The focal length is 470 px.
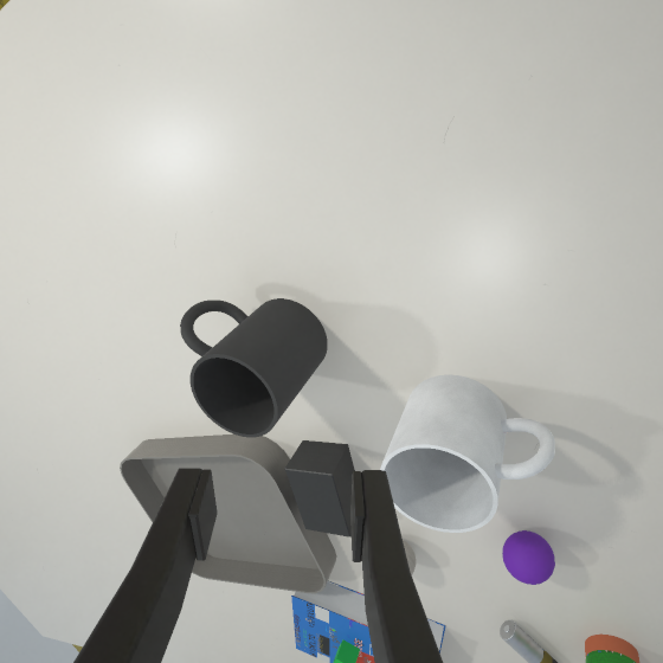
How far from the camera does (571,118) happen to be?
0.27 metres

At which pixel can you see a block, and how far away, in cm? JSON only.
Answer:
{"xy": [322, 486], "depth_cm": 43.8}

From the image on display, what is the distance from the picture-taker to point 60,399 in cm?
62.2

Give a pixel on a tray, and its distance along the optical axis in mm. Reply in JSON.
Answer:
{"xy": [244, 509], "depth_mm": 577}

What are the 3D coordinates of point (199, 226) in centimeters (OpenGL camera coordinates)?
(-11.3, 9.0, -40.3)

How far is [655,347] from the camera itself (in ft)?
1.02

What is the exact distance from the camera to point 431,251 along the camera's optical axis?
13.24 inches

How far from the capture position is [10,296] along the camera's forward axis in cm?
55.4

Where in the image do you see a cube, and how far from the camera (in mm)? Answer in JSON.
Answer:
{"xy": [346, 652], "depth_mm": 564}

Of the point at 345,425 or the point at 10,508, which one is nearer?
the point at 345,425

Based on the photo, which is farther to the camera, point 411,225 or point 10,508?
point 10,508

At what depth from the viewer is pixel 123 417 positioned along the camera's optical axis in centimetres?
58.6

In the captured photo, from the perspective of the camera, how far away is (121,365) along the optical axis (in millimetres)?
537

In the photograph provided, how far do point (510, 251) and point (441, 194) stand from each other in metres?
0.06

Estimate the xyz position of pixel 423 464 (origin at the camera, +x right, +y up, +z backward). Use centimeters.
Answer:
(7.7, -11.2, -39.4)

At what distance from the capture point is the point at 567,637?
18.67 inches

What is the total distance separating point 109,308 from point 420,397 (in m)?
0.34

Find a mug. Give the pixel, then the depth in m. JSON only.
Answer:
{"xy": [264, 348], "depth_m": 0.343}

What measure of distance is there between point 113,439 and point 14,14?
467 millimetres

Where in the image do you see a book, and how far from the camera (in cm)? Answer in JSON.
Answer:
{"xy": [338, 623], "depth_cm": 56.2}

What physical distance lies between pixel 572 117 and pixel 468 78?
0.06 metres

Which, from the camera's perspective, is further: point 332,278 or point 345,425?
point 345,425

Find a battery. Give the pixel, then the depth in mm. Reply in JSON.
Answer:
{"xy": [523, 643], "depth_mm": 478}
